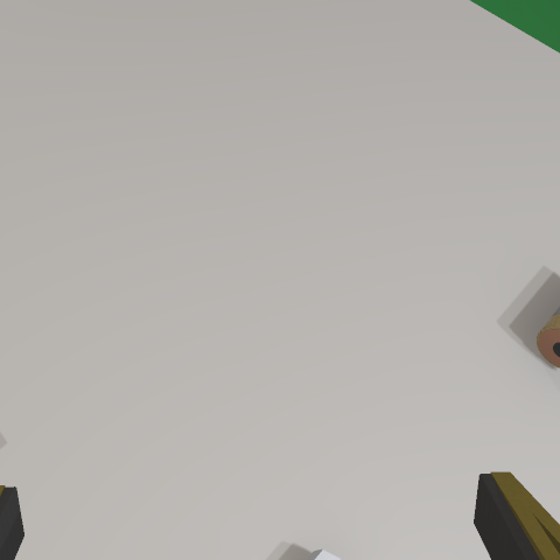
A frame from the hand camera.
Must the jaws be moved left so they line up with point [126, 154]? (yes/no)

yes

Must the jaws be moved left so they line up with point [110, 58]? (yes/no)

yes

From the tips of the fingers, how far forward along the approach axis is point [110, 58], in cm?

24.0 cm

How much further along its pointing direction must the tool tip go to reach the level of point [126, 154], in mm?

202 mm

